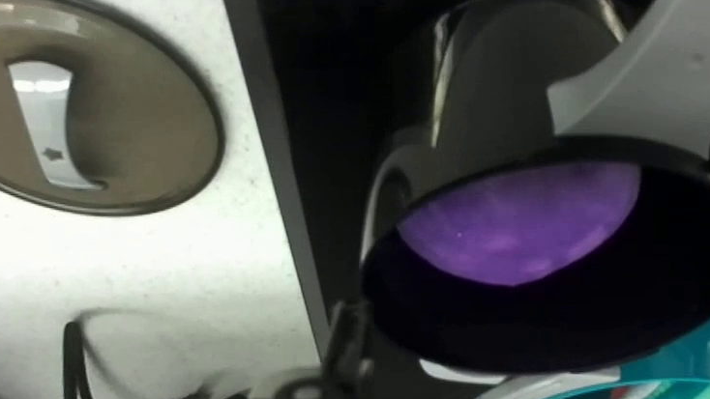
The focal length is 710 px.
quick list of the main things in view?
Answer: oval panel with a handle, pale surface, dark rounded object with purple inside, teal item
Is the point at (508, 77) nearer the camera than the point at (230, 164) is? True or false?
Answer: True.
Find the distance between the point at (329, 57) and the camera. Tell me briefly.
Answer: 9.6 inches from the camera.
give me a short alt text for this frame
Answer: Tilted close-up of a pale surface beside a dark object
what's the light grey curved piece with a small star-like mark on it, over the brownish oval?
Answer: looks like a handle or lever
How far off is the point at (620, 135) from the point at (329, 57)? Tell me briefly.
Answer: They're about 4.4 inches apart.
